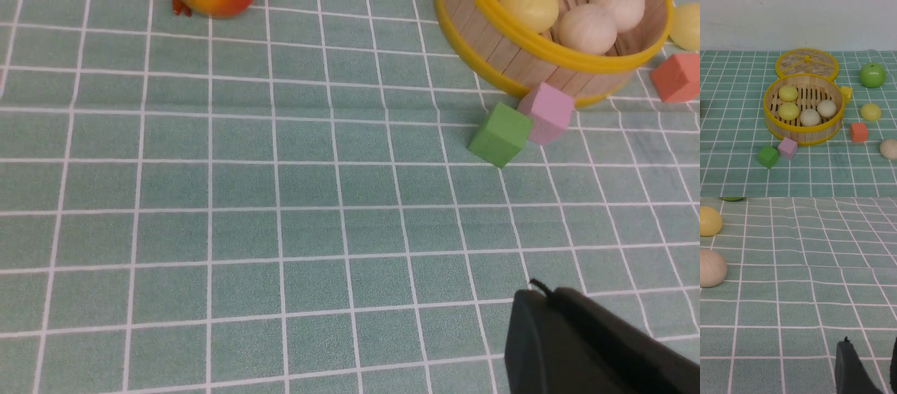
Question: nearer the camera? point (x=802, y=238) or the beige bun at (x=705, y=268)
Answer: The beige bun at (x=705, y=268)

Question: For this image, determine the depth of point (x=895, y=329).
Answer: 293 mm

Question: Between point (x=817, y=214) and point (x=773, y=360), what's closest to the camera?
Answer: Point (x=773, y=360)

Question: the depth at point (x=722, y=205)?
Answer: 493 mm

